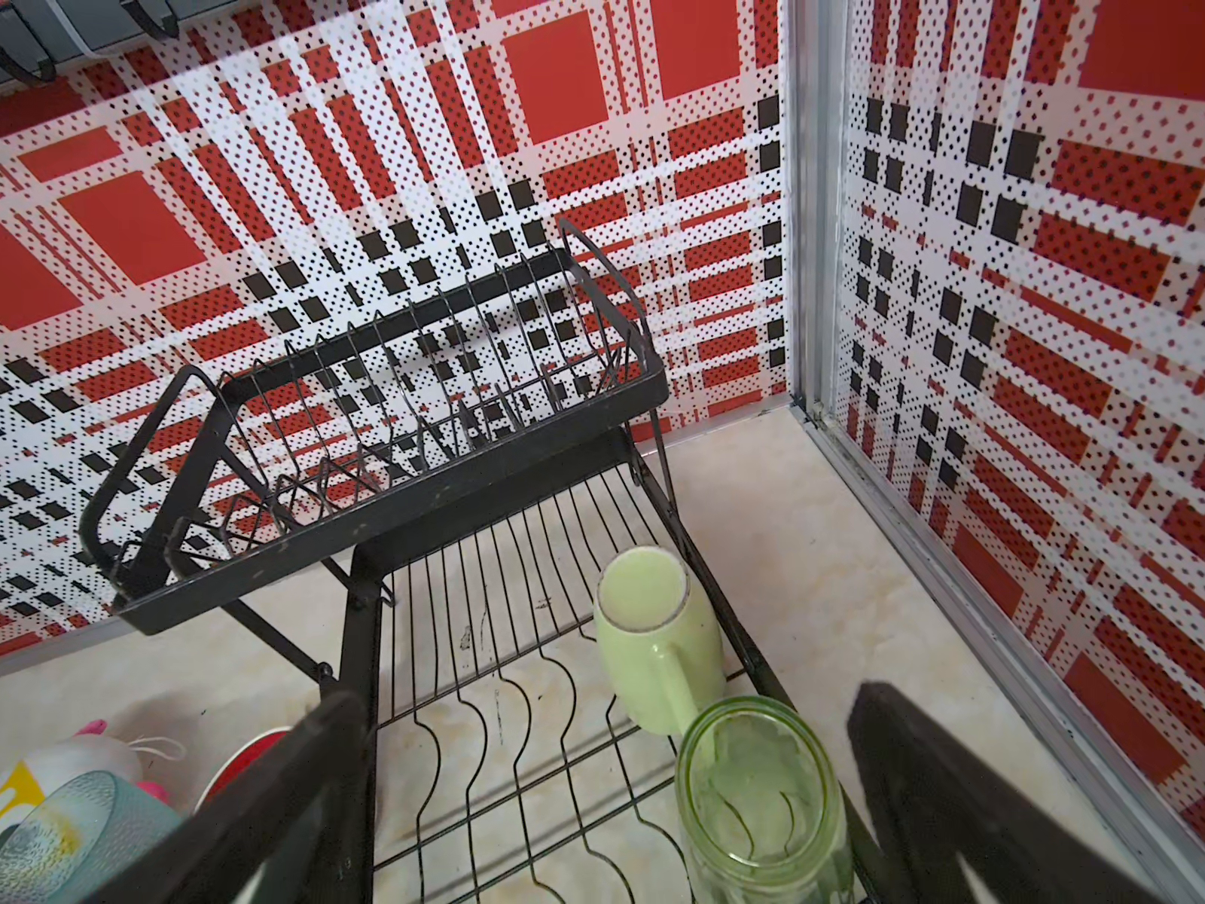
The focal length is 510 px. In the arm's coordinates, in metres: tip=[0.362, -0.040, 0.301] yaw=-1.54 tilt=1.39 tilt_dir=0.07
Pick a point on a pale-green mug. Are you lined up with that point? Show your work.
Pale-green mug: at (657, 629)
Where the gripper would land if lowered vertically: below the picture
Gap right in the picture ≈ -0.009 m
Gap up in the picture ≈ 0.124 m
Picture right, in the arm's axes = (cos(yaw), sin(yaw)) = (cos(-1.54), sin(-1.54)) = (0.031, -1.000)
Picture up, in the arm's axes = (-sin(yaw), cos(yaw)) = (1.000, 0.031)
Move = gap right · picture right + gap up · picture up = -0.009 · (0.031, -1.000) + 0.124 · (1.000, 0.031) = (0.124, 0.013) m
Goal = tip + move = (0.362, -0.040) + (0.124, 0.013) = (0.486, -0.027) m
Distance to move = √(0.124² + 0.013²) = 0.125 m
Lined up (within 0.02 m)? 0.125 ≥ 0.02, so no
